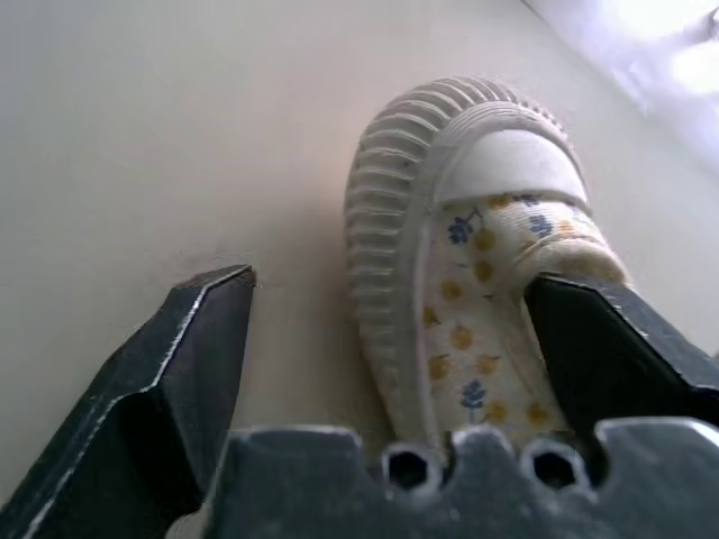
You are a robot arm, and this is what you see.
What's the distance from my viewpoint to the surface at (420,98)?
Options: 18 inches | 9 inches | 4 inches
4 inches
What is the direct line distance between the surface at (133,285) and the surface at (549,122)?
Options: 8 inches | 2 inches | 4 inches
4 inches
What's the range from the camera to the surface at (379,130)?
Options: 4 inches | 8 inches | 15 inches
4 inches
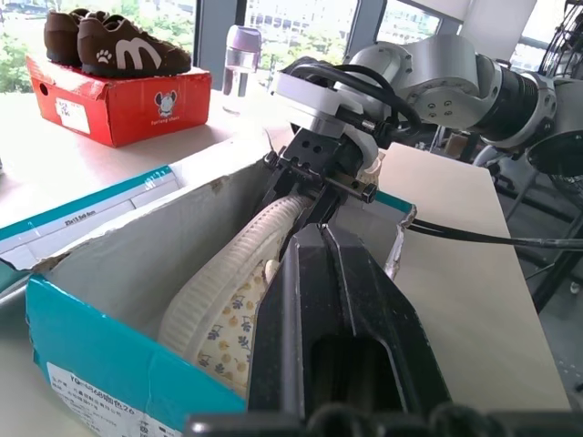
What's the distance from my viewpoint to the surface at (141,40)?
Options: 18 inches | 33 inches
18 inches
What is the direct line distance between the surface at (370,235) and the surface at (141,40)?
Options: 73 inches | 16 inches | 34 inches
16 inches
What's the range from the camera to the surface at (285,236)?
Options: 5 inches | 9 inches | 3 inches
9 inches
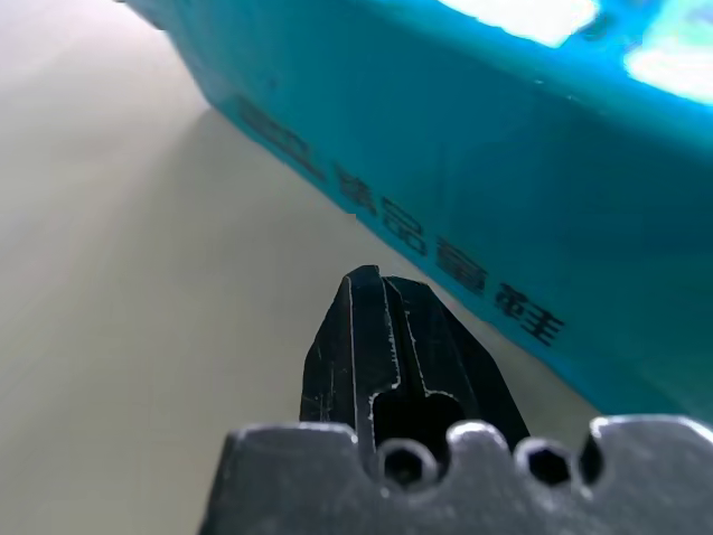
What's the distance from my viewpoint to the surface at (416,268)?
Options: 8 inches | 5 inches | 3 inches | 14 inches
5 inches
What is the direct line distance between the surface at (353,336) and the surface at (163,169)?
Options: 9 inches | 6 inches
6 inches
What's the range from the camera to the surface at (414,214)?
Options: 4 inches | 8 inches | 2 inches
4 inches
